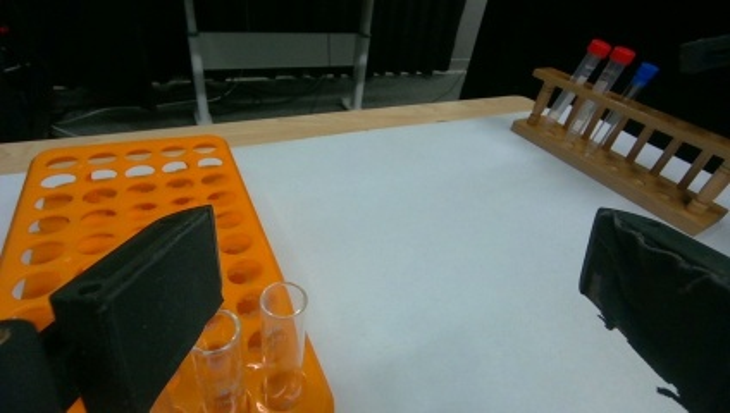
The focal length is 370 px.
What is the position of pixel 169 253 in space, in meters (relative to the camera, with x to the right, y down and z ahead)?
(-0.035, 0.009, 0.068)

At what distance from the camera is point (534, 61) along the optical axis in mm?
1266

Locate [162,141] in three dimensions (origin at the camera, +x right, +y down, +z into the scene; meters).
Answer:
(-0.154, -0.050, 0.284)

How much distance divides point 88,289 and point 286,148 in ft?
1.14

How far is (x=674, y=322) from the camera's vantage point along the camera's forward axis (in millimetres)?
65

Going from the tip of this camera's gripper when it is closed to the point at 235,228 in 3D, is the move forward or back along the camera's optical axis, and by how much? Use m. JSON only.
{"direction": "forward", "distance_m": 0.108}

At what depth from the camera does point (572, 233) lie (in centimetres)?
34.4

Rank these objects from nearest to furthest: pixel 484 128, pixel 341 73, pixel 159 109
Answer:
pixel 484 128 → pixel 159 109 → pixel 341 73

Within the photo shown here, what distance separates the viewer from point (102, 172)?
0.814 ft

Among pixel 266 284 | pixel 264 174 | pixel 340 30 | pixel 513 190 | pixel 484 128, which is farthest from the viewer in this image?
pixel 340 30

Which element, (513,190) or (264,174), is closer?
(264,174)

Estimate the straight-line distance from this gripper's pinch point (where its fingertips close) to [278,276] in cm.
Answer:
10.6

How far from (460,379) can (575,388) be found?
0.07m

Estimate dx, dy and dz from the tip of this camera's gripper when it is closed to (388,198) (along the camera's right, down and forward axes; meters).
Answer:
(0.012, -0.014, 0.236)

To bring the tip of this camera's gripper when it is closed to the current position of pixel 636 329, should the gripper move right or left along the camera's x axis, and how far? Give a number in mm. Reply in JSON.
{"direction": "right", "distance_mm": 42}

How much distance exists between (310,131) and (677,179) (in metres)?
0.46

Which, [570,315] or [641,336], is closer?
[641,336]

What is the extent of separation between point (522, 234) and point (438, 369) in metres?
0.17

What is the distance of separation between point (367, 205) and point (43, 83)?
185.7cm

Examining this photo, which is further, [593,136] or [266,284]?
[593,136]

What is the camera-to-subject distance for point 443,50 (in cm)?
259.2

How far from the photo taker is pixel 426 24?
2.40m

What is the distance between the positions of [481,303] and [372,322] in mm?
81

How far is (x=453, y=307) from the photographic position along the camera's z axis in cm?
25.6

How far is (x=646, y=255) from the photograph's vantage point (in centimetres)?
6.9

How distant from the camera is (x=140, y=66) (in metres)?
1.38

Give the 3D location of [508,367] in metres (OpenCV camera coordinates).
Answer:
(0.088, 0.098, 0.226)
